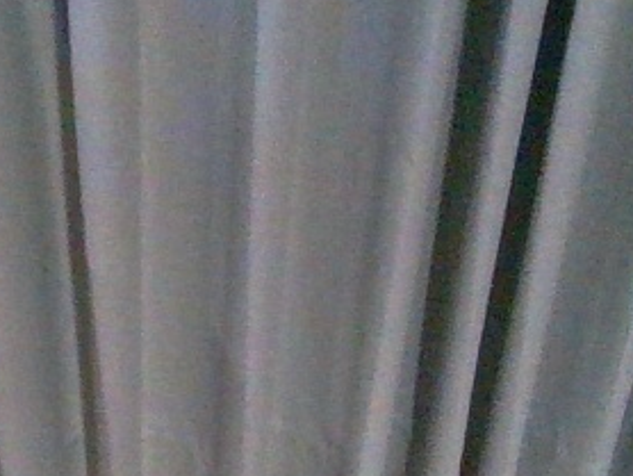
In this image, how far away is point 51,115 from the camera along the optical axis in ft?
2.37

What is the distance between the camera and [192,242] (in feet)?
2.65

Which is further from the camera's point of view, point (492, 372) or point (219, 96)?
point (492, 372)

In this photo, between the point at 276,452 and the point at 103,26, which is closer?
the point at 103,26

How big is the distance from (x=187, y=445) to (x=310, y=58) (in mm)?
406

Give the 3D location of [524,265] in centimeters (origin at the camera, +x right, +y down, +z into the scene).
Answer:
(18.3, 2.6, 84.4)

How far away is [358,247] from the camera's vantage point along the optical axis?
2.712 ft

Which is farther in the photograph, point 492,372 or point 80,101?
point 492,372

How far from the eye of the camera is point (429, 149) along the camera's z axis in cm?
75.9

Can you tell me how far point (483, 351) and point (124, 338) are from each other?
1.198ft

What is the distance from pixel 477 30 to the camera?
2.495 ft

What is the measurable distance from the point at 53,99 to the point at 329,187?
245mm

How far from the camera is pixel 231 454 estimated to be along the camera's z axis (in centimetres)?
84.7

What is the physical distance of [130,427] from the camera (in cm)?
80.6

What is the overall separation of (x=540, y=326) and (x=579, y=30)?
0.877 feet

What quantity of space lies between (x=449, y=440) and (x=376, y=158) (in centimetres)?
30.9

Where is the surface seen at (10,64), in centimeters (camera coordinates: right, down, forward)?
(-23.1, -13.1, 67.3)

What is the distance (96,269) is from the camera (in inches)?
28.94

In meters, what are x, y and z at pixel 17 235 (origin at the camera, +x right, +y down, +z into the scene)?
(-0.246, -0.003, 0.726)

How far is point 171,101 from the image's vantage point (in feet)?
2.43

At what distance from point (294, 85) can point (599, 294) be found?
1.241 ft
